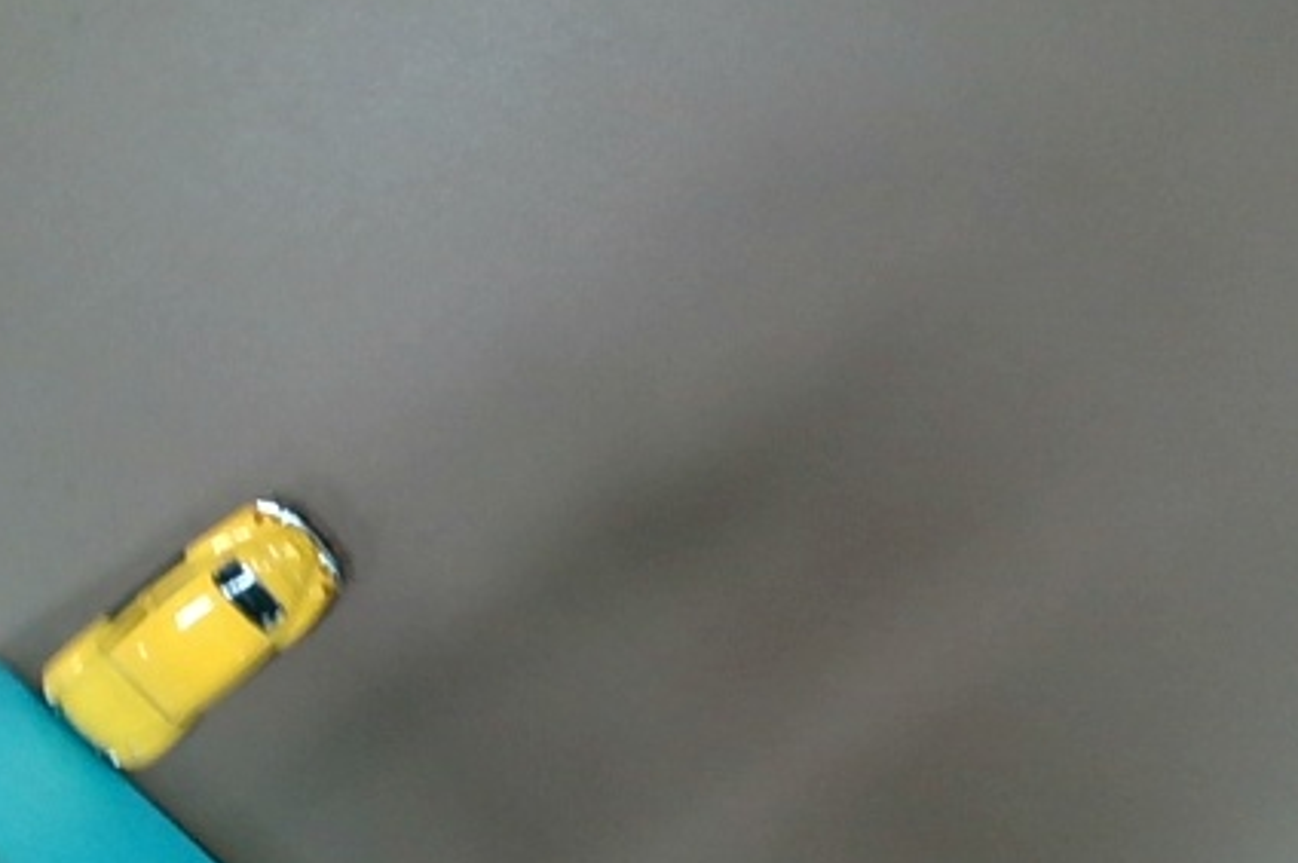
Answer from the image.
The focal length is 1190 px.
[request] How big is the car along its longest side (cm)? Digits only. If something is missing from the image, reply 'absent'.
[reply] 10.8
